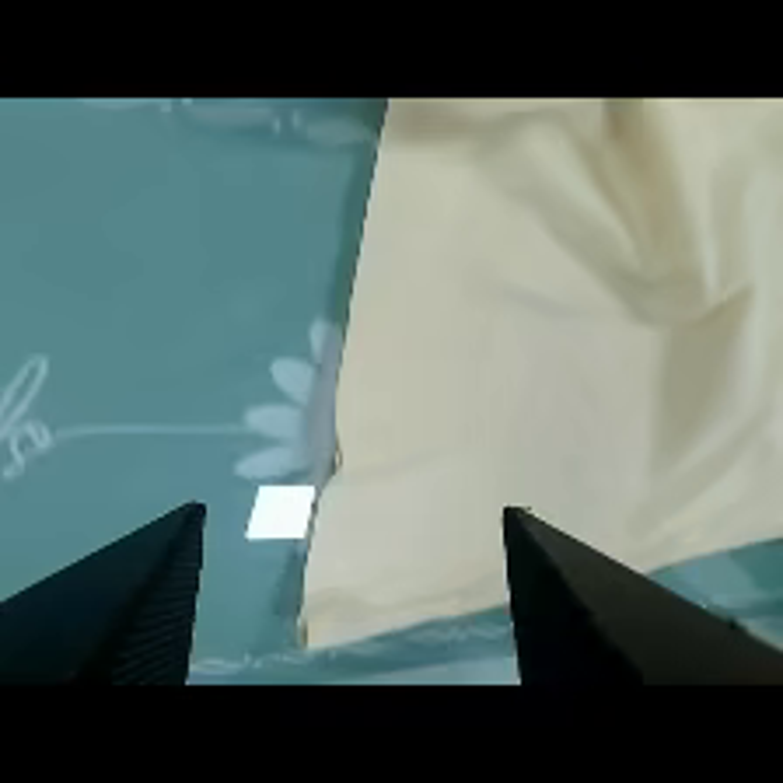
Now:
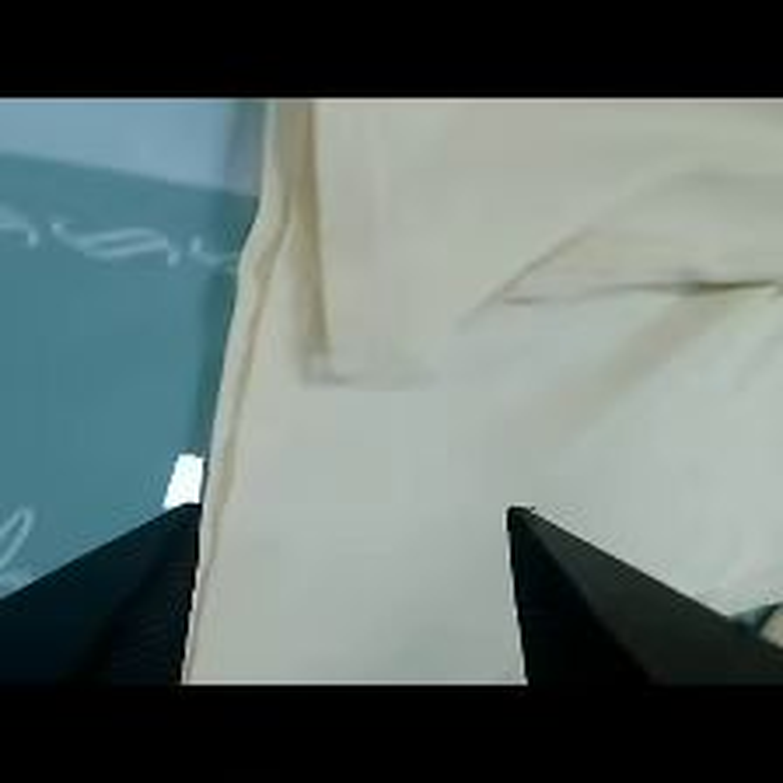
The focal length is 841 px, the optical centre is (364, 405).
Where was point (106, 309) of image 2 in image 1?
[101, 119]
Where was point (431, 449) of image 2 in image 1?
[450, 303]
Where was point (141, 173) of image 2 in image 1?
out of view
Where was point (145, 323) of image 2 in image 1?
[140, 137]
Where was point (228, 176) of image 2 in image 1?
out of view
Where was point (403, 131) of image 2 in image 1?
out of view
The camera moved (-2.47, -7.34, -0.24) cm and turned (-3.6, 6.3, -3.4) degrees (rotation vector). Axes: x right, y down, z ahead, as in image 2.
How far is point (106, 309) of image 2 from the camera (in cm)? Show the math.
Match in image 1: (101, 119)
Lens distortion: small
Corrected for the turn = (101, 119) rotated by (3.6, -6.3, 3.4) degrees = (8, 26)
Parallax in y = 26 - 309 = -283 px
Pixels from centre = 26 - 405 = -379 px
Depth = (focal length * move down - pixels from centre * move ahead) / parallax = (841 * (-7.34) - (-379) * (-0.24)) / (-283) = (-6172.94 - 90.96) / (-283) = -6263.9 / (-283) = 22.1 cm
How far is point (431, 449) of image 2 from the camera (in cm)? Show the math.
Match in image 1: (450, 303)
Lens distortion: small
Corrected for the turn = (450, 303) rotated by (3.6, -6.3, 3.4) degrees = (365, 252)
Parallax in y = 252 - 449 = -197 px
Pixels from centre = 252 - 405 = -153 px
Depth = (focal length * move down - pixels from centre * move ahead) / parallax = (841 * (-7.34) - (-153) * (-0.24)) / (-197) = (-6172.94 - 36.72) / (-197) = -6209.66 / (-197) = 31.5 cm
